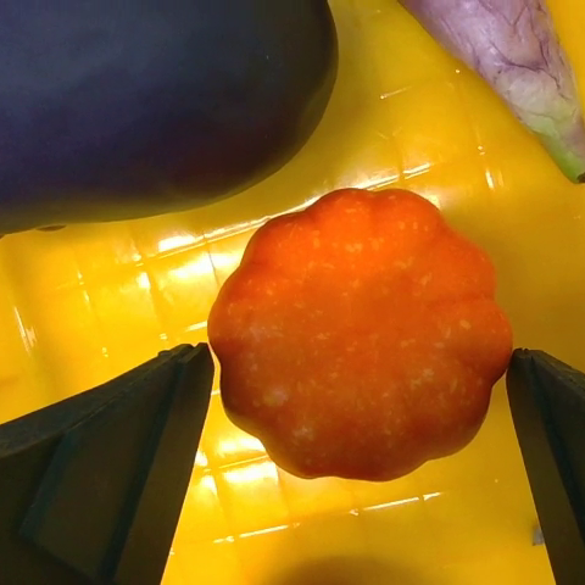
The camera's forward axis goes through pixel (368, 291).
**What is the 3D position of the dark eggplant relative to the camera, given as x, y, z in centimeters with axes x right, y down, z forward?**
(-6.3, -3.6, 10.4)

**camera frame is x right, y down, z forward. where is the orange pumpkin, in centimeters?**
(-0.2, 1.1, 13.1)

